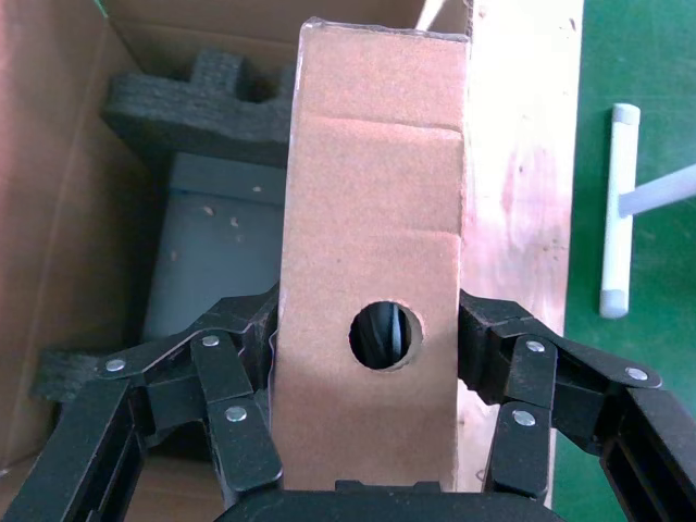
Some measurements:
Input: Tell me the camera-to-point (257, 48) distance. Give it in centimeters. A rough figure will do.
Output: About 48 cm from the camera.
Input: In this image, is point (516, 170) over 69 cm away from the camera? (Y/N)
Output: Y.
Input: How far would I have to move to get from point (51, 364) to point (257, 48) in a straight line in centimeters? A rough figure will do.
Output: Just about 35 cm.
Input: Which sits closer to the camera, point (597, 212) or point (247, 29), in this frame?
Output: Point (247, 29), by the look of it.
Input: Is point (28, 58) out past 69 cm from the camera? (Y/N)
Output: N.
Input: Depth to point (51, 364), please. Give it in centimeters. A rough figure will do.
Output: That's 39 cm.
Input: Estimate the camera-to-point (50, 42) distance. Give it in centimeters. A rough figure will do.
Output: It's about 36 cm away.
